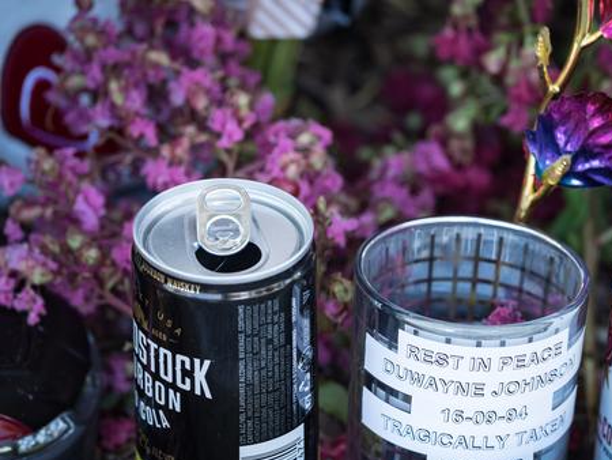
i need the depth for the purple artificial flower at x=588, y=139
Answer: 23.3 in.
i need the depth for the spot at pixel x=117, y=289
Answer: 26.3 in.
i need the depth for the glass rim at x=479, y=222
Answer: 24.6 in.
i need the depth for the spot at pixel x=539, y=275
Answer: 24.9 in.
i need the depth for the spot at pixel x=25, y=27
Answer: 27.8 in.
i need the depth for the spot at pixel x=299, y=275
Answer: 21.9 in.
